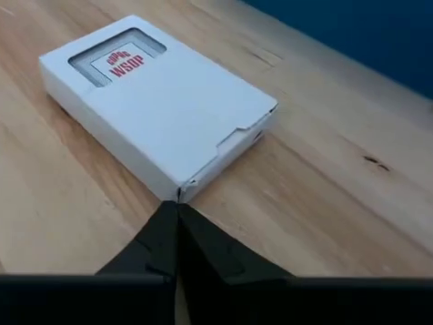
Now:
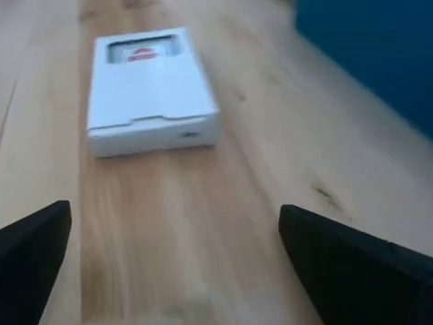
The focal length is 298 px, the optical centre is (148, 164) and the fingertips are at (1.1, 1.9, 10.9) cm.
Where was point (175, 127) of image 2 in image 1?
[251, 135]
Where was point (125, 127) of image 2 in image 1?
[215, 160]
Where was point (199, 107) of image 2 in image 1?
[264, 103]
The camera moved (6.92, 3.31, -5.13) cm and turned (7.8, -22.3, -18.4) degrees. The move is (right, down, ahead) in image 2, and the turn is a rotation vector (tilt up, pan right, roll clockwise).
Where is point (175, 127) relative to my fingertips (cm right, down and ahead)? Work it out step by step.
In image 1: (251, 135)
Lens distortion: small
Corrected for the turn = (251, 135) rotated by (-7.8, 22.3, 18.4) degrees = (407, 238)
Shift in x = 407 - 175 = 232 px
Pixels from centre = 407 - 148 = 259 px
Depth = (focal length * move right - pixels from centre * move ahead) / shift = (298 * 6.92 - 259 * (-5.13)) / 232 = (2062.16 - (-1328.67)) / 232 = 3390.83 / 232 = 14.6 cm
Right of the camera = (x - centre x) * depth / focal length = (175 - 148) * 14.6 / 298 = 1.3 cm
Down from the camera = (y - centre y) * depth / focal length = (127 - 164) * 14.6 / 298 = -1.8 cm
Offset = (right, down, depth) - fingertips = (1.3, -1.8, 14.6) - (1.1, 1.9, 10.9) = (0.2, -3.7, 3.7) cm
Between the fingers? no
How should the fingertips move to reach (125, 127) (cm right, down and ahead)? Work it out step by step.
In image 1: (215, 160)
Lens distortion: small
Corrected for the turn = (215, 160) rotated by (-7.8, 22.3, 18.4) degrees = (346, 251)
Shift in x = 346 - 125 = 221 px
Pixels from centre = 346 - 148 = 198 px
Depth = (focal length * move right - pixels from centre * move ahead) / shift = (298 * 6.92 - 198 * (-5.13)) / 221 = (2062.16 - (-1015.74)) / 221 = 3077.9 / 221 = 13.9 cm
Right of the camera = (x - centre x) * depth / focal length = (125 - 148) * 13.9 / 298 = -1.1 cm
Down from the camera = (y - centre y) * depth / focal length = (127 - 164) * 13.9 / 298 = -1.7 cm
Offset = (right, down, depth) - fingertips = (-1.1, -1.7, 13.9) - (1.1, 1.9, 10.9) = (-2.2, -3.6, 3.0) cm
Between the fingers? no
